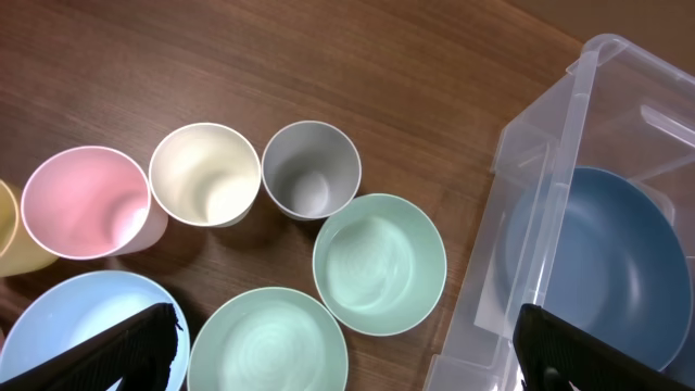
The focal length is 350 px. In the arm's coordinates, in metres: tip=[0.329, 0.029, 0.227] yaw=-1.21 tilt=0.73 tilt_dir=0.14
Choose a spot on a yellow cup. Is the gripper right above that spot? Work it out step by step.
Yellow cup: at (25, 256)
Going straight down, the gripper lands at: (297, 298)
Offset right in the image: about -0.187 m
Offset up in the image: about 0.026 m
Image right, in the arm's axes = (cos(yaw), sin(yaw)) = (cos(-1.21), sin(-1.21)) = (0.353, -0.936)
Image up, in the arm's axes = (-sin(yaw), cos(yaw)) = (0.936, 0.353)
Move = offset right * image right + offset up * image up = -0.187 * (0.353, -0.936) + 0.026 * (0.936, 0.353) = (-0.042, 0.184) m
Goal = tip + move = (0.329, 0.029) + (-0.042, 0.184) = (0.287, 0.213) m
Length of the move = sqrt((-0.042)^2 + 0.184^2) = 0.189 m
Lined up (within 0.02 m)? 0.189 >= 0.02, so no
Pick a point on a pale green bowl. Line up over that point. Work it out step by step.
Pale green bowl: at (268, 347)
Going straight down, the gripper lands at: (297, 298)
Offset right in the image: about -0.020 m
Offset up in the image: about -0.043 m
Image right, in the arm's axes = (cos(yaw), sin(yaw)) = (cos(-1.21), sin(-1.21)) = (0.353, -0.936)
Image up, in the arm's axes = (-sin(yaw), cos(yaw)) = (0.936, 0.353)
Move = offset right * image right + offset up * image up = -0.020 * (0.353, -0.936) + (-0.043) * (0.936, 0.353) = (-0.047, 0.004) m
Goal = tip + move = (0.329, 0.029) + (-0.047, 0.004) = (0.282, 0.033) m
Length of the move = sqrt((-0.047)^2 + 0.004^2) = 0.047 m
Lined up before moving (within 0.02 m)? 0.047 >= 0.02, so no
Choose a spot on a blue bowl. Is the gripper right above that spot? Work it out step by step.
Blue bowl: at (619, 292)
Going straight down, the gripper lands at: (297, 298)
Offset right in the image: about 0.339 m
Offset up in the image: about 0.007 m
Image right, in the arm's axes = (cos(yaw), sin(yaw)) = (cos(-1.21), sin(-1.21)) = (0.353, -0.936)
Image up, in the arm's axes = (-sin(yaw), cos(yaw)) = (0.936, 0.353)
Move = offset right * image right + offset up * image up = 0.339 * (0.353, -0.936) + 0.007 * (0.936, 0.353) = (0.126, -0.315) m
Goal = tip + move = (0.329, 0.029) + (0.126, -0.315) = (0.455, -0.286) m
Length of the move = sqrt(0.126^2 + (-0.315)^2) = 0.339 m
Lined up (within 0.02 m)? 0.339 >= 0.02, so no
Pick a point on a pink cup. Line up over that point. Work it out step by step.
Pink cup: at (92, 215)
Going straight down, the gripper lands at: (297, 298)
Offset right in the image: about -0.170 m
Offset up in the image: about 0.063 m
Image right, in the arm's axes = (cos(yaw), sin(yaw)) = (cos(-1.21), sin(-1.21)) = (0.353, -0.936)
Image up, in the arm's axes = (-sin(yaw), cos(yaw)) = (0.936, 0.353)
Move = offset right * image right + offset up * image up = -0.170 * (0.353, -0.936) + 0.063 * (0.936, 0.353) = (-0.001, 0.181) m
Goal = tip + move = (0.329, 0.029) + (-0.001, 0.181) = (0.328, 0.210) m
Length of the move = sqrt((-0.001)^2 + 0.181^2) = 0.181 m
Lined up before moving (within 0.02 m)? 0.181 >= 0.02, so no
